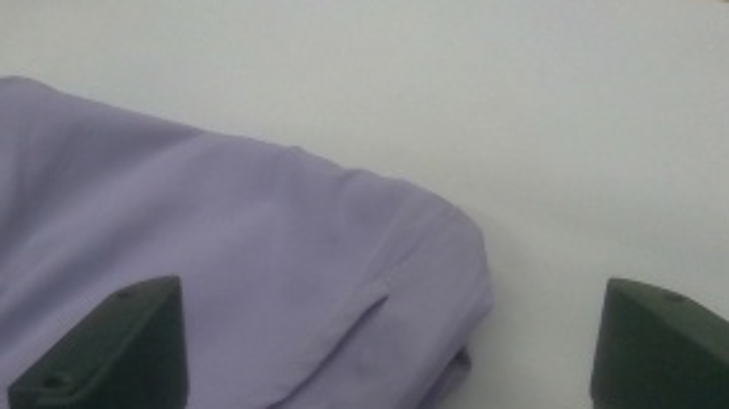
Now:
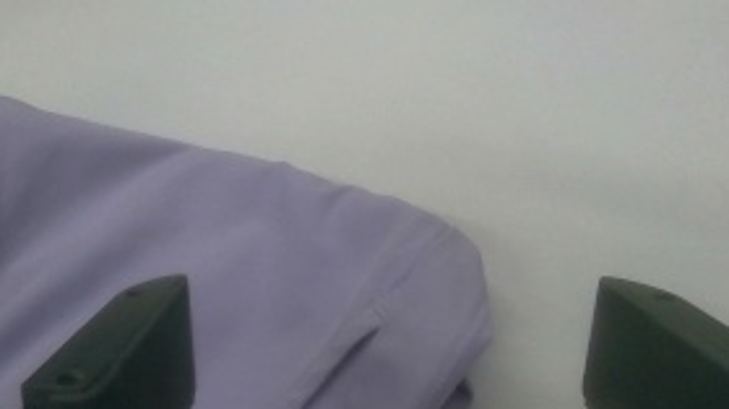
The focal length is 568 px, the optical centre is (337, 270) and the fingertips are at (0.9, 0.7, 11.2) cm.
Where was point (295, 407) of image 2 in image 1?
[309, 369]
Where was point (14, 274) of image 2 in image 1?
[36, 246]
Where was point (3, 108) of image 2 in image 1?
[29, 88]
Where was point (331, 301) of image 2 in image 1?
[339, 275]
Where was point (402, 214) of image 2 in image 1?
[408, 195]
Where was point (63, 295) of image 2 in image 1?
[83, 267]
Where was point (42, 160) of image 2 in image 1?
[65, 138]
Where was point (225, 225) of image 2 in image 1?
[238, 205]
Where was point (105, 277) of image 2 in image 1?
[123, 252]
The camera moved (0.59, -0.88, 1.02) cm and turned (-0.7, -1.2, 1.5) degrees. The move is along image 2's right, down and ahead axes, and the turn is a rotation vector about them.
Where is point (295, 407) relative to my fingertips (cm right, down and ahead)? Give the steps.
In image 1: (309, 369)
Lens distortion: small
With the camera's turn undone = (309, 369) rotated by (0.7, 1.2, -1.5) degrees = (323, 362)
Disparity in y = 362 - 407 = -45 px
Pixels from centre = 362 - 270 = 92 px
Depth = (focal length · move down - pixels from centre · move ahead) / disparity = (568 · (-0.88) - 92 · 1.02) / (-45) = (-499.84 - 93.84) / (-45) = -593.68 / (-45) = 13.2 cm
Right of the camera = (x - centre x) · depth / focal length = (295 - 337) · 13.2 / 568 = -1.0 cm
Down from the camera = (y - centre y) · depth / focal length = (407 - 270) · 13.2 / 568 = 3.2 cm
From the fingertips = (right, down, depth) - fingertips = (-1.0, 3.2, 13.2) - (0.9, 0.7, 11.2) = (-1.9, 2.5, 2.0) cm
If I closed now, would that point be between the fingertips? no
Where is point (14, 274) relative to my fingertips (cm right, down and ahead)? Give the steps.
In image 1: (36, 246)
Lens distortion: small
With the camera's turn undone = (36, 246) rotated by (0.7, 1.2, -1.5) degrees = (50, 247)
Disparity in x = 50 - 14 = 36 px
Pixels from centre = 50 - 337 = -287 px
Depth = (focal length · move right - pixels from centre · move ahead) / disparity = (568 · 0.59 - (-287) · 1.02) / 36 = (335.12 - (-292.74)) / 36 = 627.86 / 36 = 17.4 cm
Right of the camera = (x - centre x) · depth / focal length = (14 - 337) · 17.4 / 568 = -9.9 cm
Down from the camera = (y - centre y) · depth / focal length = (274 - 270) · 17.4 / 568 = 0.1 cm
From the fingertips = (right, down, depth) - fingertips = (-9.9, 0.1, 17.4) - (0.9, 0.7, 11.2) = (-10.8, -0.6, 6.2) cm
If I closed now, would that point be between the fingertips? no
